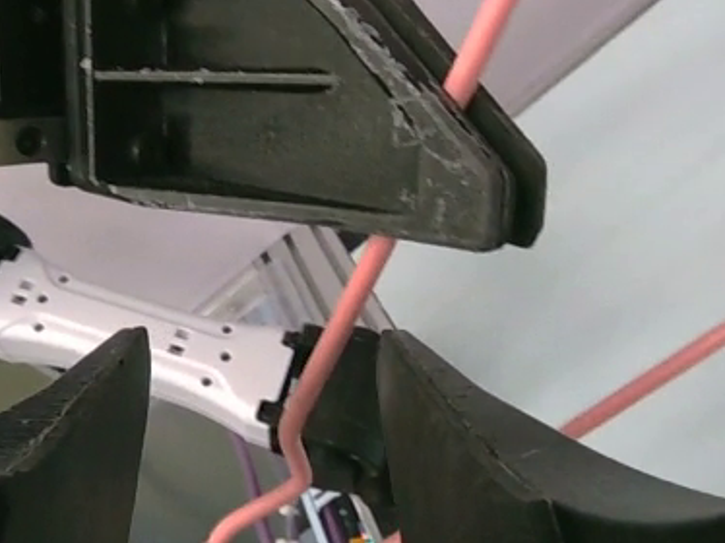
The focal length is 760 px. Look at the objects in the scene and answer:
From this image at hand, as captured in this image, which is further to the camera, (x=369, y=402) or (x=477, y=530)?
(x=369, y=402)

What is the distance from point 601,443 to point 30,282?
362 millimetres

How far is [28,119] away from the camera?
151mm

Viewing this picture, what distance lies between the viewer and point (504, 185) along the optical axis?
0.120 meters

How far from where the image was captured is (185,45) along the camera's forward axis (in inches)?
5.70

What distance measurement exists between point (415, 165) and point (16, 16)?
0.090 metres

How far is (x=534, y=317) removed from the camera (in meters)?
0.554

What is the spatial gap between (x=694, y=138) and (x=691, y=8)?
14.1cm

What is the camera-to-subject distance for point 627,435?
18.65 inches

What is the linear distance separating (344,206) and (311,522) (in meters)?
0.463

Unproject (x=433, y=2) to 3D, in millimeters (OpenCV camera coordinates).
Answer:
(61, -237, 677)

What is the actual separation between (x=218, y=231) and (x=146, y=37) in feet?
1.971

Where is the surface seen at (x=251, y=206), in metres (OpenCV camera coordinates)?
(-0.021, -0.012, 0.138)

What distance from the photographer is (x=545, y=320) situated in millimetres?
547

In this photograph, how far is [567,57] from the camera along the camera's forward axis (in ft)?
2.359

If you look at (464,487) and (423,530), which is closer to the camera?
(464,487)

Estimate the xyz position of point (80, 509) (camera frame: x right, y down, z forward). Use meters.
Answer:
(-0.035, 0.029, 0.090)

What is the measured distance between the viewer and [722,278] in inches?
19.58

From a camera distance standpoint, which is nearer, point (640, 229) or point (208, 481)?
point (640, 229)

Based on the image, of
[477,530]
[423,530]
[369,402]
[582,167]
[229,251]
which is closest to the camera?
[477,530]

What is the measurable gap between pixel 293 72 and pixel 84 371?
6.1 centimetres

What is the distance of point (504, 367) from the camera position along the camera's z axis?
0.543 metres

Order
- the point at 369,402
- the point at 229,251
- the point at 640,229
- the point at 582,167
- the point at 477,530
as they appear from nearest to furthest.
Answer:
the point at 477,530, the point at 369,402, the point at 640,229, the point at 582,167, the point at 229,251
